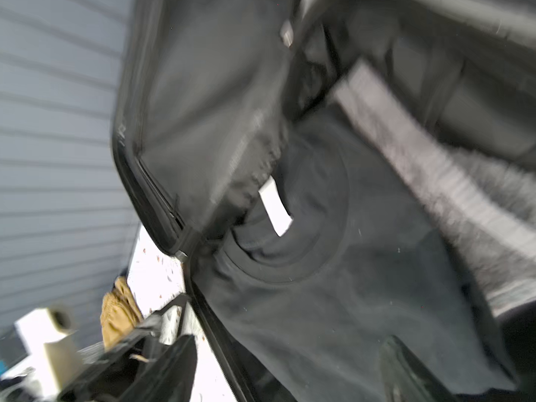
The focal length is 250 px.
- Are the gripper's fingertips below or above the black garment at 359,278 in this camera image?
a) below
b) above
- a) below
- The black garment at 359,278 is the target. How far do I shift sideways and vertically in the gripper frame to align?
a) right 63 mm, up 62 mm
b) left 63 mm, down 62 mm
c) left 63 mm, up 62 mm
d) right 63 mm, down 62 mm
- d) right 63 mm, down 62 mm
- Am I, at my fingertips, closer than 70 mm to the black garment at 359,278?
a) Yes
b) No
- b) No
